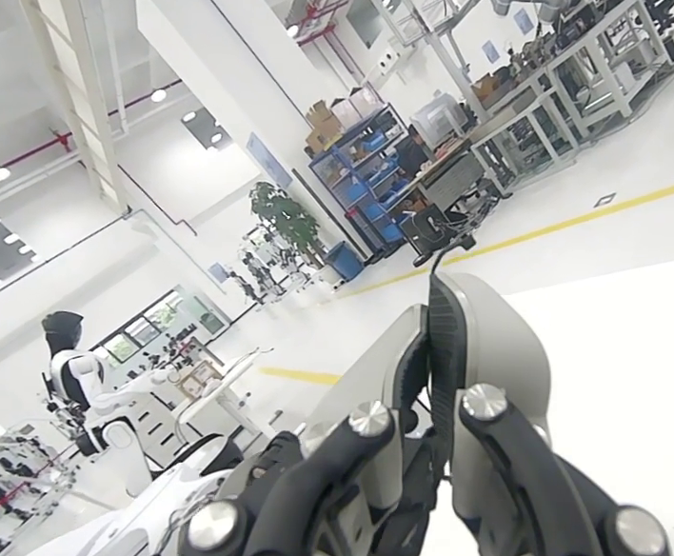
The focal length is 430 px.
Along the viewing direction, how far away is point (161,210)? Use m. -> 7.54
Where along the depth axis is point (460,139), counting from the camera? Use m. -> 4.27
Estimate depth: point (98,325). Use m. -> 6.99
Depth reading at point (561,320)? Use m. -> 0.58
am i right that point (63,176) is further from camera than point (514,498)
Reply YES or NO. -> YES
Point (460,139) to point (561,320), how far? Use m. -> 4.10
Please tell me the depth of point (413,208) as seen from the camera. Use m. -> 4.70
Distance between point (63,176) and point (514,498) please
Use m. -> 8.88
